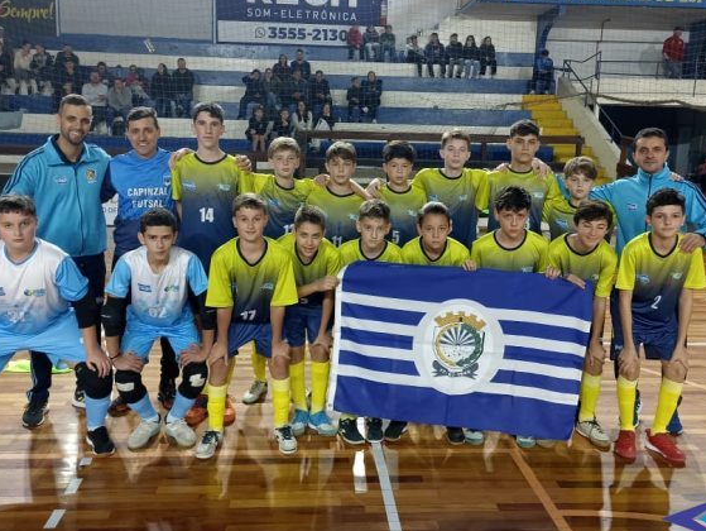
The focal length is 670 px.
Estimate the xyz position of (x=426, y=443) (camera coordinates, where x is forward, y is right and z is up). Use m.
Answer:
(3.81, 0.42, -1.00)

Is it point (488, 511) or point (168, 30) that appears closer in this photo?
point (488, 511)

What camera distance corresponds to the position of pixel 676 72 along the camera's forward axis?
16.1 m

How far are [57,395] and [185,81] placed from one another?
36.8ft

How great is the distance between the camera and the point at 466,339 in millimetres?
3567

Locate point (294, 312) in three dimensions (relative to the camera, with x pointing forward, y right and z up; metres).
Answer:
(3.88, -0.33, -0.27)

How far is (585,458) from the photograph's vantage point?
3660 millimetres

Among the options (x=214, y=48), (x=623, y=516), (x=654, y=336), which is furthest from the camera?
(x=214, y=48)

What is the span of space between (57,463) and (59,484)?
0.25m

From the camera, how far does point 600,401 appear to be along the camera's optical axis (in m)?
4.45

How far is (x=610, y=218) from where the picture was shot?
3562mm

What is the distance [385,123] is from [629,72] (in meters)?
6.90

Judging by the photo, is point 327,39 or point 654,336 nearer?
point 654,336

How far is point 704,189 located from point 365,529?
12.1m

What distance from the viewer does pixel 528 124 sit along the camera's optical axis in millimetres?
4142

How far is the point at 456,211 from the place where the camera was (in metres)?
4.32

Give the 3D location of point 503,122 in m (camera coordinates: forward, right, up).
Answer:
(14.84, 3.35, 3.20)

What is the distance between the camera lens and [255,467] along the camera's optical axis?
3.48m

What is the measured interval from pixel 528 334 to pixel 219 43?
14.8 metres

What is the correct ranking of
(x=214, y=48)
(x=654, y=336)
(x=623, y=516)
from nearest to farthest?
(x=623, y=516), (x=654, y=336), (x=214, y=48)

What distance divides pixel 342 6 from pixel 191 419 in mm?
14386

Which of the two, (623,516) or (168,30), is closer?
(623,516)

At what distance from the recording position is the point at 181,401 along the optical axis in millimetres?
3687
